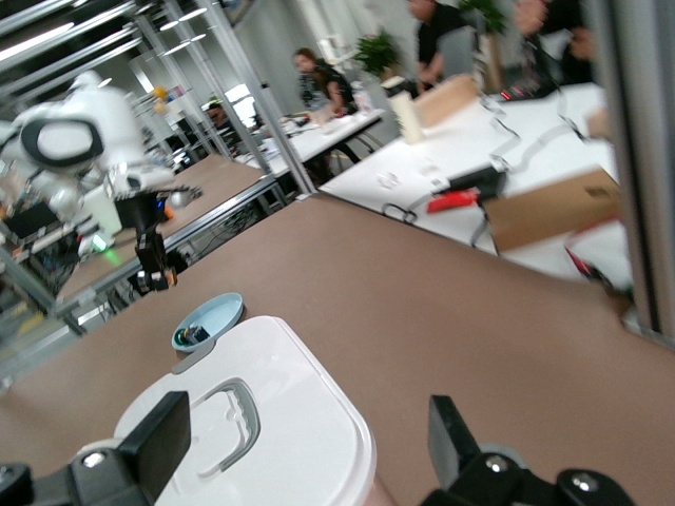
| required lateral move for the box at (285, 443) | Left |
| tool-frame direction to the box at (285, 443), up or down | Down |
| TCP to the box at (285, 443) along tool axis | 6.7 inches |
